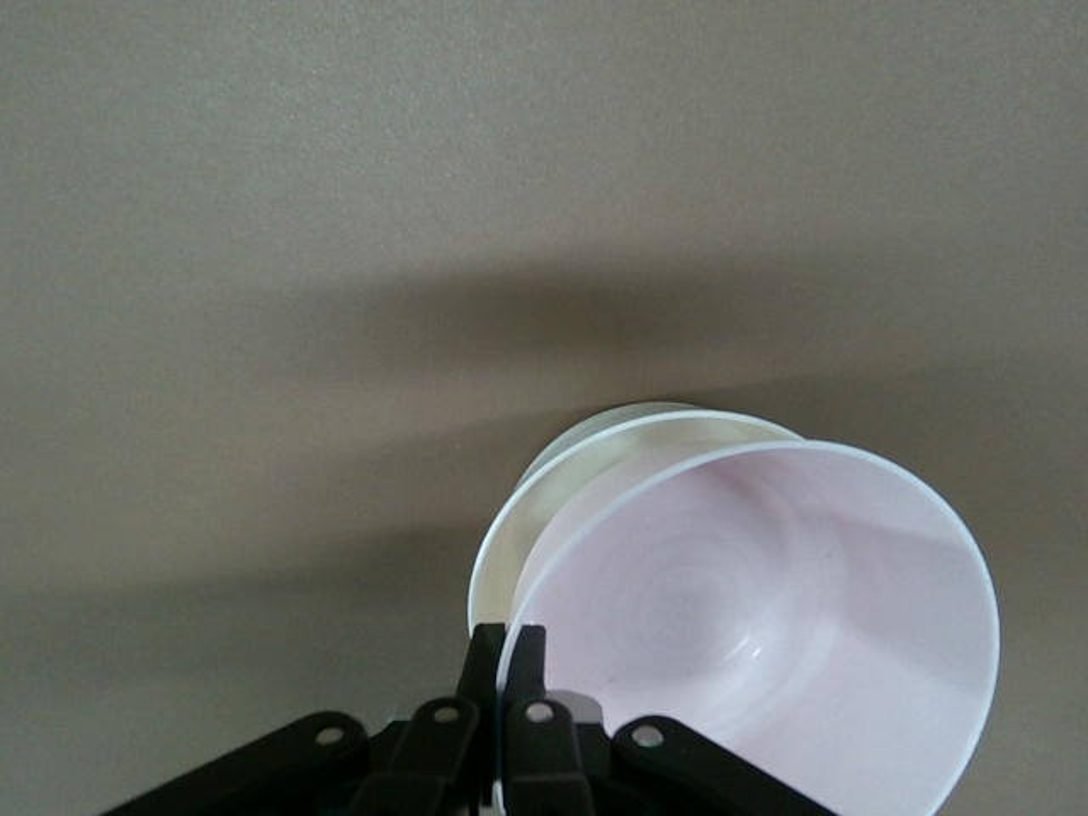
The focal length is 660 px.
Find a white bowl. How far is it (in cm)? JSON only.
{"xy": [779, 595], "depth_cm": 20.1}
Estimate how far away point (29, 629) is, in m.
0.225
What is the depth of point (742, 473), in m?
0.191
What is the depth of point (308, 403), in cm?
20.8
